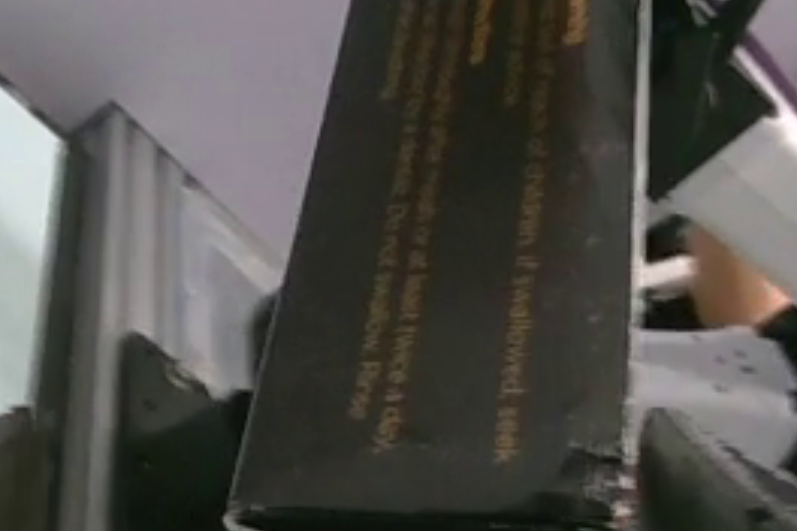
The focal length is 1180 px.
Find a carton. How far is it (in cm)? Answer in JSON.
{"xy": [430, 490], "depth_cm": 11.8}
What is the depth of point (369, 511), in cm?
11.9
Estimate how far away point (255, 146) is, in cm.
82.1
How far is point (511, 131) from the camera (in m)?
0.142
